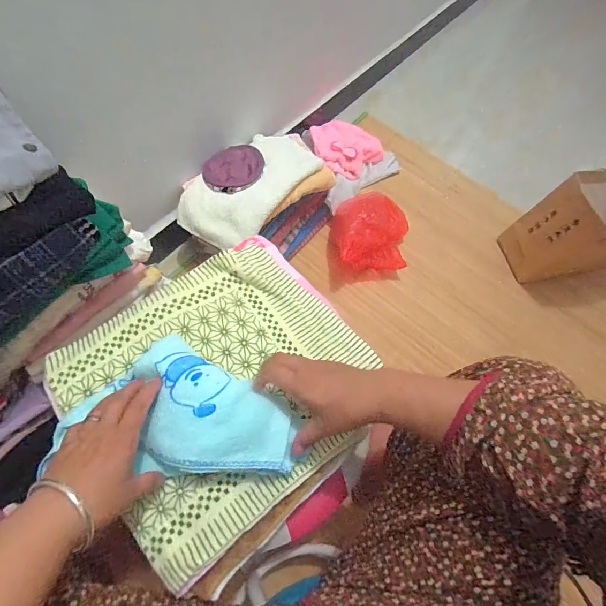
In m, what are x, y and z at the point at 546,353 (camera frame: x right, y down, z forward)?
(0.602, 0.125, 0.843)

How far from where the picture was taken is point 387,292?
87.2 centimetres

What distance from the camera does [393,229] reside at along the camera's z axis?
2.834 ft

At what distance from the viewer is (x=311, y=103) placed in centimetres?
101.9

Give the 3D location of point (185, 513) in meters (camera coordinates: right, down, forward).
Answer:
(-0.132, 0.237, 0.383)

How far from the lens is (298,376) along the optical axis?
36.6 centimetres

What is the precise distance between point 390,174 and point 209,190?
0.615 metres

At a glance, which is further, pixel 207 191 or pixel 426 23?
pixel 426 23

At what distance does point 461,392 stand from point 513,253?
793 mm

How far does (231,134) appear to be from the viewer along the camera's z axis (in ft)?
2.853

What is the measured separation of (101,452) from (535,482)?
0.374 metres

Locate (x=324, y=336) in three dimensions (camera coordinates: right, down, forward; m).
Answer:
(0.031, 0.049, 0.499)

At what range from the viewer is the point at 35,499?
0.276 meters

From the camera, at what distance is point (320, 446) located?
16.96 inches

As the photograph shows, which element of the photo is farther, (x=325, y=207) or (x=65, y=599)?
(x=325, y=207)

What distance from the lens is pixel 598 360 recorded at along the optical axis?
0.845 m

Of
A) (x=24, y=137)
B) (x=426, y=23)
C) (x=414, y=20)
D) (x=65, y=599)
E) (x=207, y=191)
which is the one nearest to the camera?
(x=65, y=599)

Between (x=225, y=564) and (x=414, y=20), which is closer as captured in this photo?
(x=225, y=564)

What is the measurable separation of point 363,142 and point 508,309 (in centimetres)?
62.9

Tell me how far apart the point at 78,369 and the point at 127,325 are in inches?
3.07

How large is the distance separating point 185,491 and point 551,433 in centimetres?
37.3

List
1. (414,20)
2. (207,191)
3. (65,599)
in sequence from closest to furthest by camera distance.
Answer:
(65,599)
(207,191)
(414,20)

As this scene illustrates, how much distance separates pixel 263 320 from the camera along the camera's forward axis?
49.4 cm
